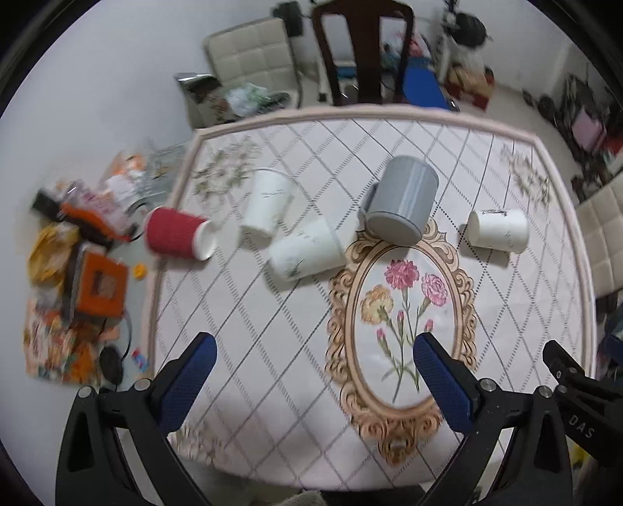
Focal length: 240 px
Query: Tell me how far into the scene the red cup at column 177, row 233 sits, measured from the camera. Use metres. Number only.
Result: 0.319
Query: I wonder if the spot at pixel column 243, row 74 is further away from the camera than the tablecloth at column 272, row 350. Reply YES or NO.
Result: YES
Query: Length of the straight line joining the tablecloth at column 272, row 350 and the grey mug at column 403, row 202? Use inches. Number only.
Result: 10.2
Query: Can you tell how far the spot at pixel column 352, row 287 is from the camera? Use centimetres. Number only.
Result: 32.3
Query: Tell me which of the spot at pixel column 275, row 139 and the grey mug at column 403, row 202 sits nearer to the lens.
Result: grey mug at column 403, row 202
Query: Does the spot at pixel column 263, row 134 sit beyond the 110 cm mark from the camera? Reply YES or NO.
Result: NO
